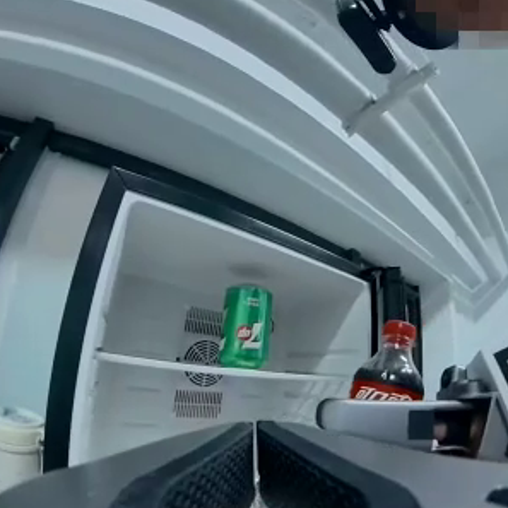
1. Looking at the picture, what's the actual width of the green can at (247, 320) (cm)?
5.9
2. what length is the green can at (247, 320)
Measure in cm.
10.5
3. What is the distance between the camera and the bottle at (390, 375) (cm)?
17.9
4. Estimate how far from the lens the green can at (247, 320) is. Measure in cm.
32.2
